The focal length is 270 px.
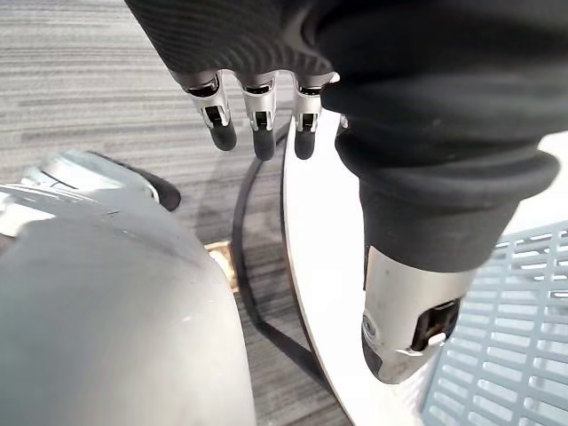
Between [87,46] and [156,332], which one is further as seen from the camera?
[87,46]

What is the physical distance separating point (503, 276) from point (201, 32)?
1.034ft

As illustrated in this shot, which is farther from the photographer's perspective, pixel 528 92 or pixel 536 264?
pixel 536 264

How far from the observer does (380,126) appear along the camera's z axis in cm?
5.3

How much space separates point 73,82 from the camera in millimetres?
517

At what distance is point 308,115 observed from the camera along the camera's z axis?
0.528ft

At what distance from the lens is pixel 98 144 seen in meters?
0.516

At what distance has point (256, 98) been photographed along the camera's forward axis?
15.2 cm

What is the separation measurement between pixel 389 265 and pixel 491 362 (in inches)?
9.45

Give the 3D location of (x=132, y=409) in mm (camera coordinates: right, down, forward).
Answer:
(-47, 56, 79)

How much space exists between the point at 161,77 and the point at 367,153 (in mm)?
666

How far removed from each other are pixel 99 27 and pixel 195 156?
1.059 feet

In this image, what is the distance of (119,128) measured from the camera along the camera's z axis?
53.3 centimetres

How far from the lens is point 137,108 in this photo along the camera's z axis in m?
0.549

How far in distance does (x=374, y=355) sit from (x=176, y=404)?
0.224ft

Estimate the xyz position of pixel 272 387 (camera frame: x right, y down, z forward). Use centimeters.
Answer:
(-3.7, 33.7, 54.0)

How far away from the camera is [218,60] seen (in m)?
0.091

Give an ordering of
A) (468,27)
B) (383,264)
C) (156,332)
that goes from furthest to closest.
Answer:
(156,332) → (383,264) → (468,27)

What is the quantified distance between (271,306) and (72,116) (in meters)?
0.536

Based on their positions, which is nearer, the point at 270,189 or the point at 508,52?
the point at 508,52

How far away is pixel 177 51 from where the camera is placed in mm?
88

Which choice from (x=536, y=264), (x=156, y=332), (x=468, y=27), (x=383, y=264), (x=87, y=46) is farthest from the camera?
(x=87, y=46)

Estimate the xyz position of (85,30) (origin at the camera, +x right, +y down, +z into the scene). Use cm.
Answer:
(-41.7, -38.5, 53.8)
